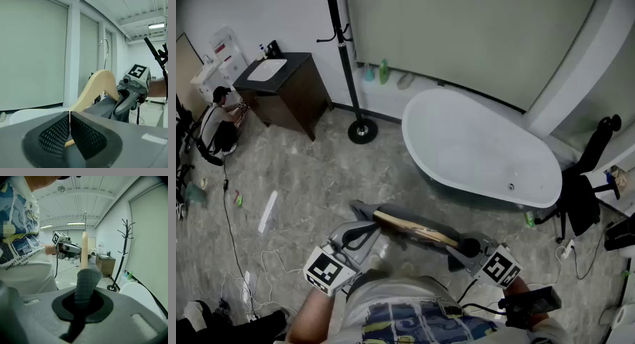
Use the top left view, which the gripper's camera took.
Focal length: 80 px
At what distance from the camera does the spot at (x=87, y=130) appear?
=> Close to 0.080 m.
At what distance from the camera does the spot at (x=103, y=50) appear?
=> Close to 1.875 m.
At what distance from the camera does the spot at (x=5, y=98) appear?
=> Close to 0.805 m.
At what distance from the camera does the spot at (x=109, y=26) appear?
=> Close to 2.011 m.
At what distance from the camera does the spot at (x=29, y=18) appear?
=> Close to 0.808 m.
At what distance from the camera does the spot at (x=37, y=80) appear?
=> Close to 1.084 m.
